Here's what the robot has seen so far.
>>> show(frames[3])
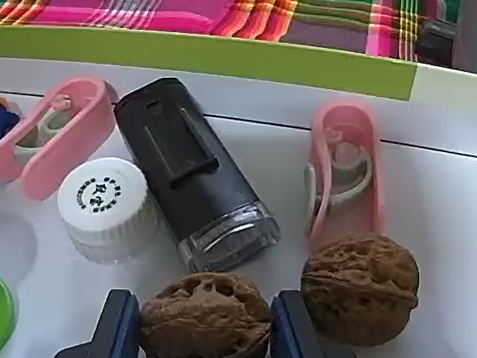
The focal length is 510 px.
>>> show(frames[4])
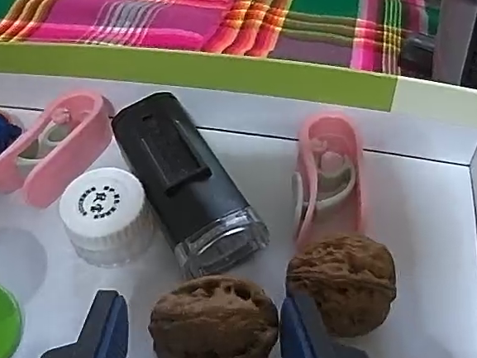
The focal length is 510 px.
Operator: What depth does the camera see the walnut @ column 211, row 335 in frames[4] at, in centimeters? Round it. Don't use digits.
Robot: twelve centimetres
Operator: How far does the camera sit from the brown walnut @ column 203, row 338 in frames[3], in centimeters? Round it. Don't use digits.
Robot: eleven centimetres
